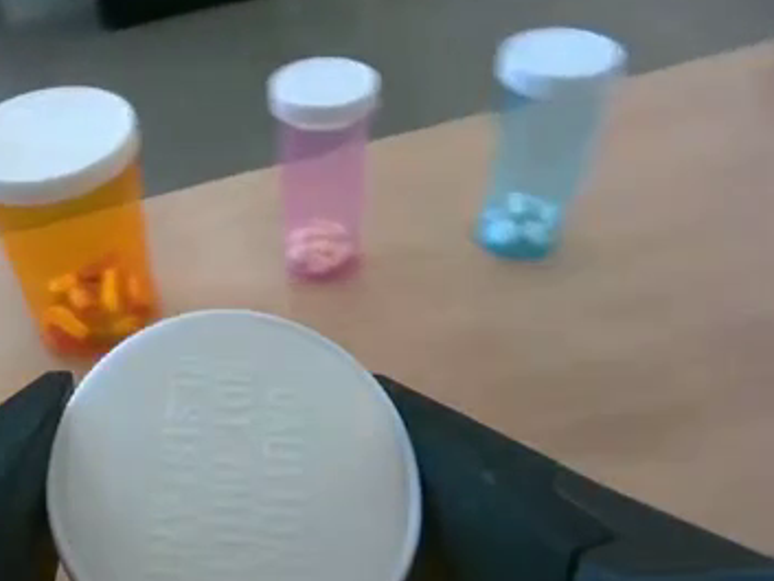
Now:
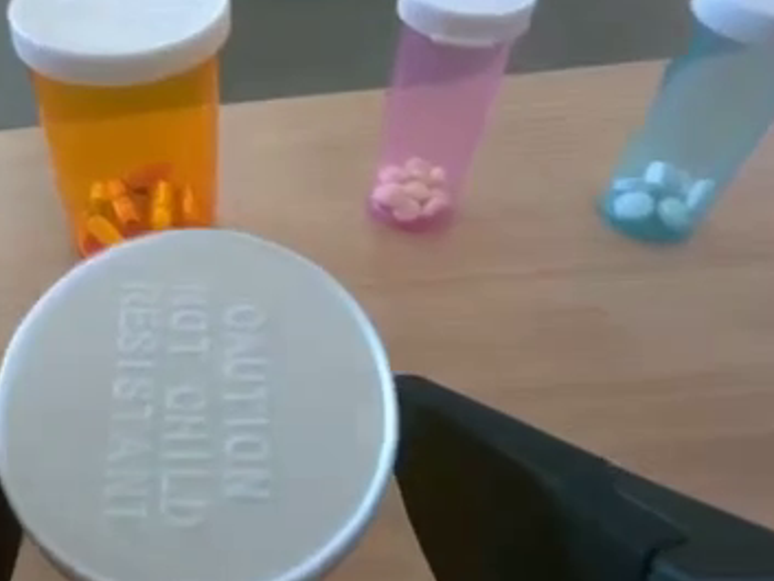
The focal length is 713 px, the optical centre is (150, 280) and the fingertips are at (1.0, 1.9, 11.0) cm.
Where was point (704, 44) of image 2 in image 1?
[514, 103]
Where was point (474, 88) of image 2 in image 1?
[347, 159]
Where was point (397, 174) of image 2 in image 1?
[306, 234]
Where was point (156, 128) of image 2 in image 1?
[96, 226]
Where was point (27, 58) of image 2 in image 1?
out of view
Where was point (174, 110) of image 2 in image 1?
[109, 209]
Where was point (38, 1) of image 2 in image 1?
out of view
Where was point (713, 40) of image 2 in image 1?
[518, 100]
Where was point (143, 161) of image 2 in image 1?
[89, 254]
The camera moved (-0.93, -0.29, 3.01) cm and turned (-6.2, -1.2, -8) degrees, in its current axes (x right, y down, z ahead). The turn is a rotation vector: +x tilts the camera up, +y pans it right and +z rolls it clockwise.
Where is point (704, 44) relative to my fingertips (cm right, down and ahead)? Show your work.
Match in image 1: (514, 103)
Lens distortion: small
Corrected for the turn = (514, 103) rotated by (6.2, 1.2, 8) degrees = (572, 73)
Shift in x = 572 − 704 = -132 px
Pixels from centre = 572 − 150 = 422 px
Depth = (focal length × move right − pixels from centre × move ahead) ÷ shift = (713 × (-0.93) − 422 × 3.01) ÷ (-132) = (-663.09 − 1270.22) ÷ (-132) = -1933.31 ÷ (-132) = 14.6 cm
Right of the camera ≈ 11.5 cm
Down from the camera ≈ -4.9 cm
From the fingertips = (right, down, depth) − fingertips = (11.5, -4.9, 14.6) − (1.0, 1.9, 11.0) = (10.5, -6.8, 3.6) cm
Would closing now pinch that exact spot? no
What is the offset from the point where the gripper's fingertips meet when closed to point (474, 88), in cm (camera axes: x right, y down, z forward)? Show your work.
Match in image 1: (347, 159)
Lens distortion: small
Corrected for the turn = (347, 159) rotated by (6.2, 1.2, 8) degrees = (389, 108)
Shift in x = 389 − 474 = -85 px
Pixels from centre = 389 − 150 = 239 px
Depth = (focal length × move right − pixels from centre × move ahead) ÷ shift = (713 × (-0.93) − 239 × 3.01) ÷ (-85) = (-663.09 − 719.39) ÷ (-85) = -1382.48 ÷ (-85) = 16.3 cm
Right of the camera = (x − centre x) × depth ÷ focal length = (474 − 150) × 16.3 ÷ 713 = 7.4 cm
Down from the camera = (y − centre y) × depth ÷ focal length = (88 − 280) × 16.3 ÷ 713 = -4.4 cm
From the fingertips = (right, down, depth) − fingertips = (7.4, -4.4, 16.3) − (1.0, 1.9, 11.0) = (6.4, -6.3, 5.3) cm
Would closing now pinch that exact spot? no
